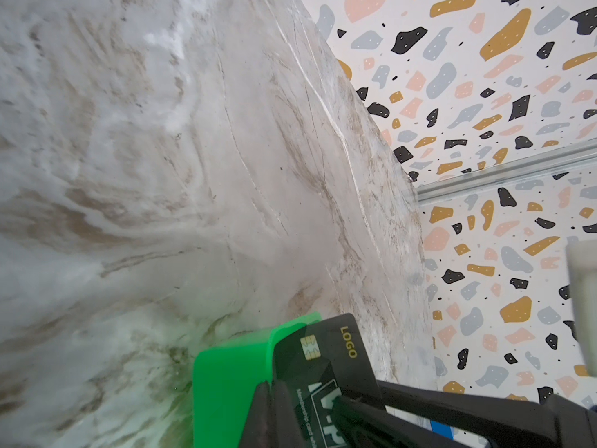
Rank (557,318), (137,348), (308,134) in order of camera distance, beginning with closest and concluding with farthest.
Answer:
1. (137,348)
2. (308,134)
3. (557,318)

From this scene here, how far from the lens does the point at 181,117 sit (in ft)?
0.52

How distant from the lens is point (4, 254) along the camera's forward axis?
83 millimetres

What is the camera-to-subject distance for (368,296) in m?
0.35

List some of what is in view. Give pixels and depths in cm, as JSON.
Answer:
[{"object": "dark card", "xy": [324, 346], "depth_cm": 14.3}]

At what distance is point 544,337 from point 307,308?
598mm

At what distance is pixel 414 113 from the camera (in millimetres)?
536

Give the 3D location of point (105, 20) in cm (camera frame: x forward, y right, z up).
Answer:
(13.1, -9.4, 9.3)

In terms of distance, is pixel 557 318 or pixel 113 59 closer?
pixel 113 59

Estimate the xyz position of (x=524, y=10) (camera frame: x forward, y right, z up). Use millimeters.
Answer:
(393, 278, 247)

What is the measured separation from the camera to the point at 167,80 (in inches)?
6.10

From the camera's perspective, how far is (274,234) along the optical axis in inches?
8.35

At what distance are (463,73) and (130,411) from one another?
22.20 inches

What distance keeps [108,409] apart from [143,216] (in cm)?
7.9

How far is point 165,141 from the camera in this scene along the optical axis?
0.15 m

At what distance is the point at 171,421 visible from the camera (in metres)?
0.12

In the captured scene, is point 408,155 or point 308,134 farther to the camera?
point 408,155

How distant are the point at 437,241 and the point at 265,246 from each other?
647 mm
